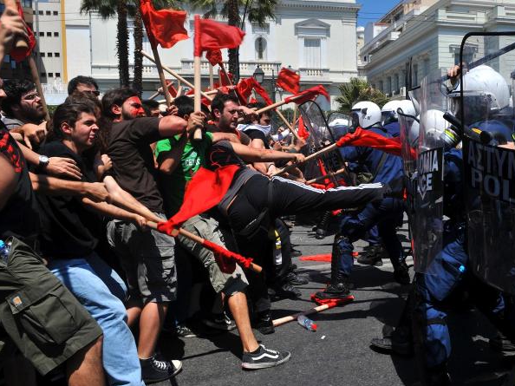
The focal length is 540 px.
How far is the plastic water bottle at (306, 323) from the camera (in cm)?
461.3
